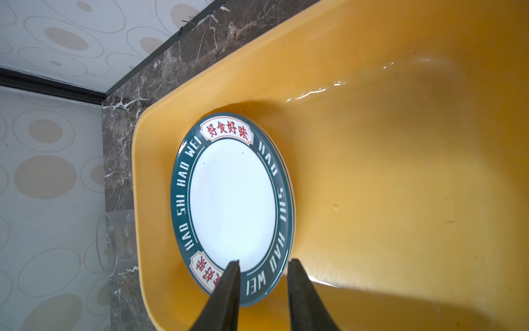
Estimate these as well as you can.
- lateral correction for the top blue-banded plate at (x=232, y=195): left
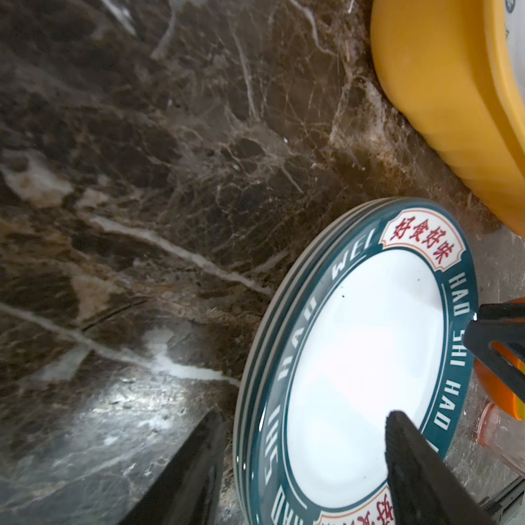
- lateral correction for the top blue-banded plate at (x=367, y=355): right
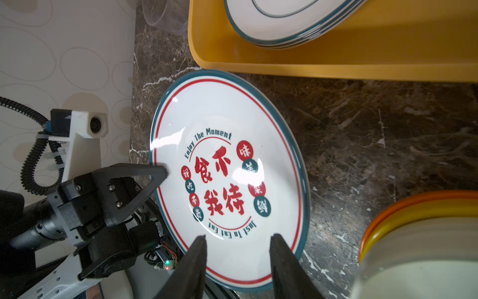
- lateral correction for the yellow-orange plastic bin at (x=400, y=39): right
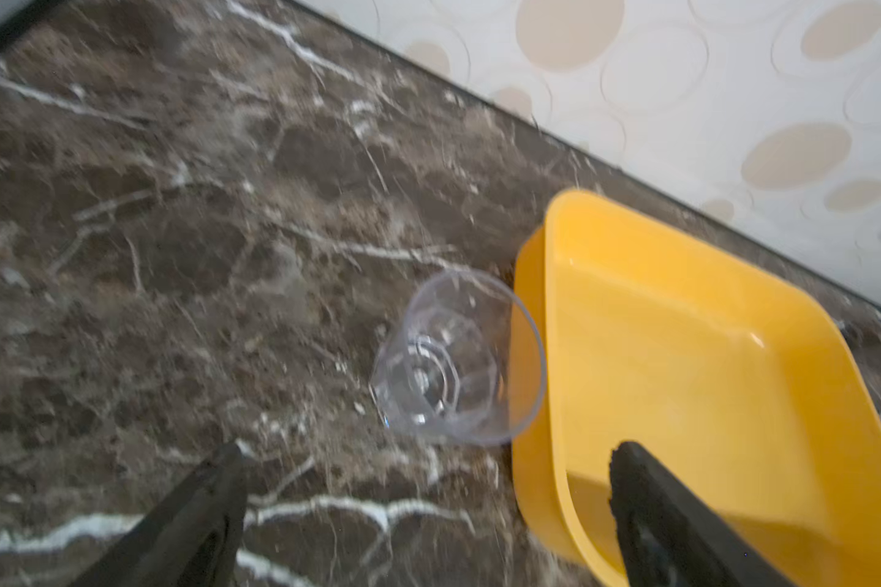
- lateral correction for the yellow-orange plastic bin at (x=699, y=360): right
